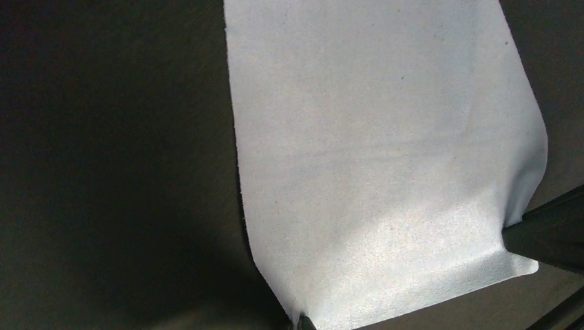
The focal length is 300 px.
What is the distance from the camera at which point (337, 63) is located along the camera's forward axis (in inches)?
3.45

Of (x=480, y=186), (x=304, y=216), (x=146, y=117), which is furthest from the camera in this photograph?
(x=480, y=186)

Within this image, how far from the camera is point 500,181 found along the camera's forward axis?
123mm

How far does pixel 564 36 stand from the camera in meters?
0.122

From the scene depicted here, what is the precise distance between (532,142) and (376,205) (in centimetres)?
7.6

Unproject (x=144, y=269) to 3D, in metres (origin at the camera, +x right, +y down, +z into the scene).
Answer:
(-0.044, 0.030, 0.087)

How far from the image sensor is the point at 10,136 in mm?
69

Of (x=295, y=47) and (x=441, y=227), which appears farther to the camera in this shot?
(x=441, y=227)

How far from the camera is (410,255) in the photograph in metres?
0.119

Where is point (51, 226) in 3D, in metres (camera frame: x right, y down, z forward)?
(-0.063, 0.015, 0.077)

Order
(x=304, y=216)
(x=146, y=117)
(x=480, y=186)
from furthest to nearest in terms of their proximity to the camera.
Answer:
(x=480, y=186) → (x=304, y=216) → (x=146, y=117)

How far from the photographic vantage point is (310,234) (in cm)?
10.1

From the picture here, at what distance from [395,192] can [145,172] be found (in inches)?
3.22

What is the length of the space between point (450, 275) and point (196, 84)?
12.5cm

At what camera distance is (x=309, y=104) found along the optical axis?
0.089m

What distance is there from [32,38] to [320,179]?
81 millimetres

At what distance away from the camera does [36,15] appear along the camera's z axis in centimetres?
6.6

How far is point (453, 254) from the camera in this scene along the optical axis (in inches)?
4.95

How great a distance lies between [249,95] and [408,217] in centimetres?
7.4

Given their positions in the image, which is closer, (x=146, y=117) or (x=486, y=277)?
(x=146, y=117)

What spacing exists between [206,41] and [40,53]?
37 millimetres

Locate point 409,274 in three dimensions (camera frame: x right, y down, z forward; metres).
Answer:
(0.047, 0.044, 0.121)

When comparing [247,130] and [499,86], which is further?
[499,86]
